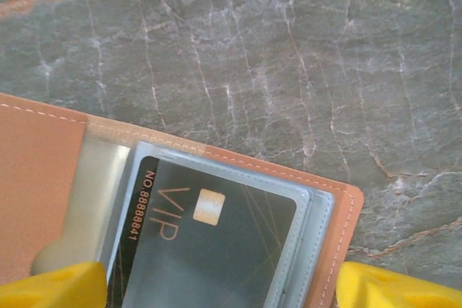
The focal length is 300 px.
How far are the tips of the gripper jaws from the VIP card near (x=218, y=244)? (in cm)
1.2 cm

